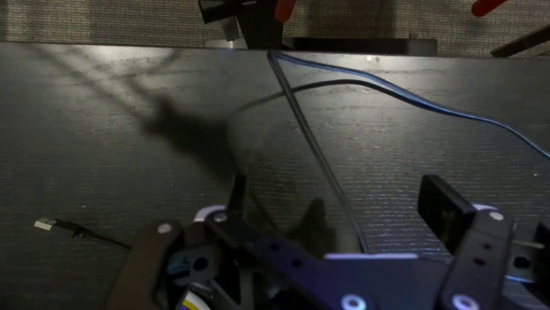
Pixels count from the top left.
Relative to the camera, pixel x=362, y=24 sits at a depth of 961 millimeters.
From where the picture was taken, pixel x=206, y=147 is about 274 millimeters away.
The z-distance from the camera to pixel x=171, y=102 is 271 millimeters.
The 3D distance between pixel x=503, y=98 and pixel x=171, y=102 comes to 288 millimeters.
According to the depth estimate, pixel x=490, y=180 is 279 millimeters from the camera.
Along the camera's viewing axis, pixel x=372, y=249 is 283 millimeters out.
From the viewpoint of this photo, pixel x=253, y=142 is 274 millimeters away.
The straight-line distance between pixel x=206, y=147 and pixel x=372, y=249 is 173 millimeters.
